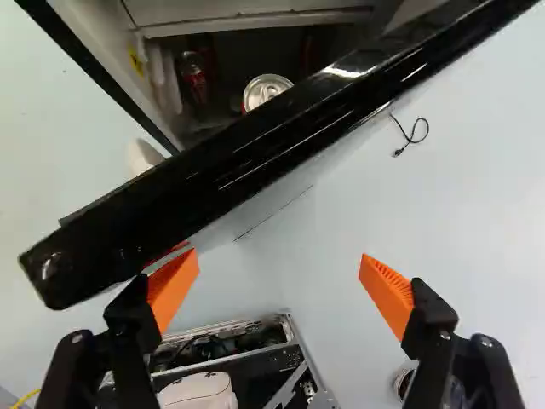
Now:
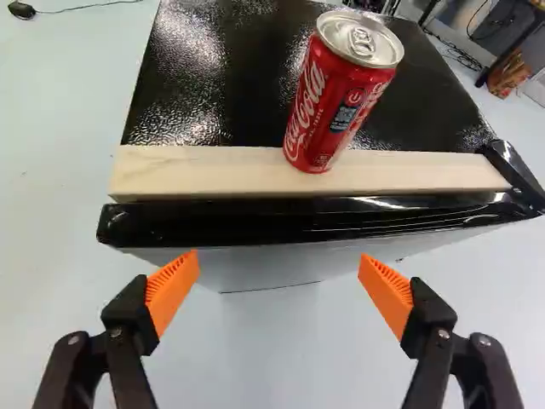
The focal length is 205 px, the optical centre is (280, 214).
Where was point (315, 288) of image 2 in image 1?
[314, 191]
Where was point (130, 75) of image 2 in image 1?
out of view
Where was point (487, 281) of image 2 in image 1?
[487, 169]
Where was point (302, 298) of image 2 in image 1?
[298, 199]
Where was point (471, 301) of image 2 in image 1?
[467, 189]
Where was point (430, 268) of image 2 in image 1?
[429, 160]
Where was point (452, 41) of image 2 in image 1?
out of view
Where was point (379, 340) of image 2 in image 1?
[373, 230]
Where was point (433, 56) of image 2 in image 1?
out of view
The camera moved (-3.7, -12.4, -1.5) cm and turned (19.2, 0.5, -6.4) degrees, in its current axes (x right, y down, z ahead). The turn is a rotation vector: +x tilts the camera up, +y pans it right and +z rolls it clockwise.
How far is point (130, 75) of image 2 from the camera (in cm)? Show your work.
In image 1: out of view, so can't triangulate
Depth ≈ 125.2 cm
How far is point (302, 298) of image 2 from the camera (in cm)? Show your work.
In image 1: (298, 199)
Lens distortion: small
Corrected for the turn = (298, 199) rotated by (-19.2, -0.5, 6.4) degrees = (294, 271)
Disparity in y = 271 − 298 = -27 px
Pixels from centre = 271 − 214 = 57 px
Depth = (focal length × move down − pixels from centre × move ahead) ÷ disparity = (205 × (-12.4) − 57 × (-1.5)) ÷ (-27) = (-2542 − (-85.5)) ÷ (-27) = -2456.5 ÷ (-27) = 91.0 cm
